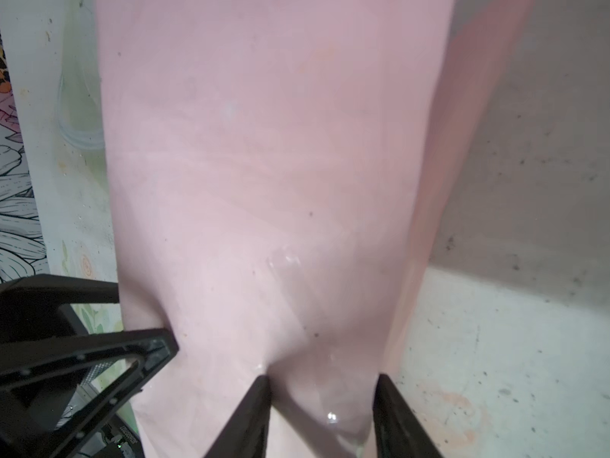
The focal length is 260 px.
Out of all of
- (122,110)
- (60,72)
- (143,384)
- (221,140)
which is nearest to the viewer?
(221,140)

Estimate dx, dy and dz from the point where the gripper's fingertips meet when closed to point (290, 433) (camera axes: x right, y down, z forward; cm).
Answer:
(-1.1, 1.5, 0.0)

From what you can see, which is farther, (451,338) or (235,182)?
(451,338)

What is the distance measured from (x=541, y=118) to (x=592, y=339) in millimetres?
84

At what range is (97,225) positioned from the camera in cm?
34.9

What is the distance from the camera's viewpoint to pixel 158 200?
9.6 cm

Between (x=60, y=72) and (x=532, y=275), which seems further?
(x=60, y=72)

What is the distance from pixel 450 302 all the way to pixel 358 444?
0.075m

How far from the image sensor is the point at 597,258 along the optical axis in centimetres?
8.9

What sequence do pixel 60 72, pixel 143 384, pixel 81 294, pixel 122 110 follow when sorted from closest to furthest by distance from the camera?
pixel 122 110, pixel 143 384, pixel 81 294, pixel 60 72

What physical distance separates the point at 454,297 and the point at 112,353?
15.7 cm

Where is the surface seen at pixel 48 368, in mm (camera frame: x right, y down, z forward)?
(-101, 52, 106)

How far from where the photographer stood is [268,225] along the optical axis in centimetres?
7.2

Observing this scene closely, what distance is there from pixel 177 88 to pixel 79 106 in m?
0.333

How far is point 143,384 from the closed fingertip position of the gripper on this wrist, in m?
0.083

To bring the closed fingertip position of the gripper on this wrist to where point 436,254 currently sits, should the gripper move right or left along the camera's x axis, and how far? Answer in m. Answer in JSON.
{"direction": "right", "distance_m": 0.060}

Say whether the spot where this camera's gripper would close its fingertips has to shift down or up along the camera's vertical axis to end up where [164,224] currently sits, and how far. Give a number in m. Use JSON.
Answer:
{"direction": "up", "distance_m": 0.057}

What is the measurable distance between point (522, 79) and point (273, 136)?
102 mm

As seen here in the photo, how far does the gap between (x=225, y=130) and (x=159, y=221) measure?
0.047m

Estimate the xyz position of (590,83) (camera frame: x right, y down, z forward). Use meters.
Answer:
(0.100, -0.048, 0.086)

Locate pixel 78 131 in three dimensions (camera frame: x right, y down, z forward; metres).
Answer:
(-0.266, -0.107, 0.329)

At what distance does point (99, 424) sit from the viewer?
115 mm

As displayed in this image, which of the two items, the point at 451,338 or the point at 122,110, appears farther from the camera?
the point at 451,338

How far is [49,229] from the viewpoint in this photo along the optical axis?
1.522 ft

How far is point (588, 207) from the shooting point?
8.9 centimetres

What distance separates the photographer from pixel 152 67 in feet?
0.276

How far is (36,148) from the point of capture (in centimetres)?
42.4
